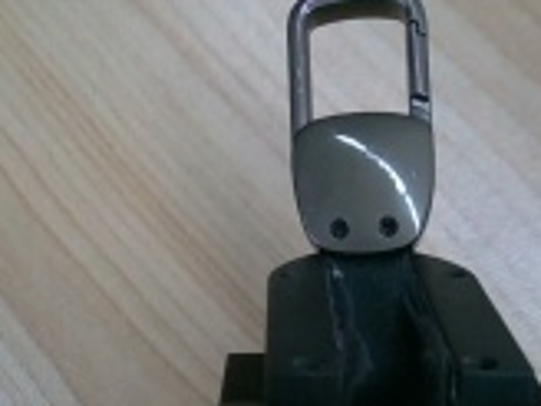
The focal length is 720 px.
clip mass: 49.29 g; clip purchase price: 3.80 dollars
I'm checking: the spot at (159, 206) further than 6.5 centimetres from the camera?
Yes.
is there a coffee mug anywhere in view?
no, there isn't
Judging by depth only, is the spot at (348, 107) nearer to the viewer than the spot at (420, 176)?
No.
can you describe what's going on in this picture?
a shiny grey metal clip with a carabiner-style loop sits at the end of a dark gripper. behind it is a pale surface with a wood grain pattern. the image is a bit blurry.
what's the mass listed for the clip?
the clip's mass is listed as 49.29 g.
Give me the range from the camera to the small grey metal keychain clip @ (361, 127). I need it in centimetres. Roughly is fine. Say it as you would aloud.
Eight centimetres.
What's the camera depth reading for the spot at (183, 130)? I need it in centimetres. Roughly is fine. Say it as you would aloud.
Seventeen centimetres.
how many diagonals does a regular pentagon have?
five
